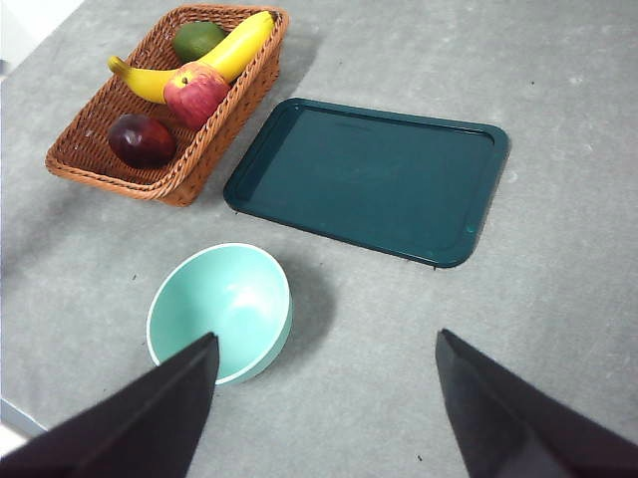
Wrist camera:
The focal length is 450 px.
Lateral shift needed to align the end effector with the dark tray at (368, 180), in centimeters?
4 cm right.
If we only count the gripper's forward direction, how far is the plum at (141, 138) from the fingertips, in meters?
~0.39 m.
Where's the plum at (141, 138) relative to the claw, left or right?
Left.
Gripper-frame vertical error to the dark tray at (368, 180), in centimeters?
4 cm down.
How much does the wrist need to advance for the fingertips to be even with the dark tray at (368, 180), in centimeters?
~34 cm.
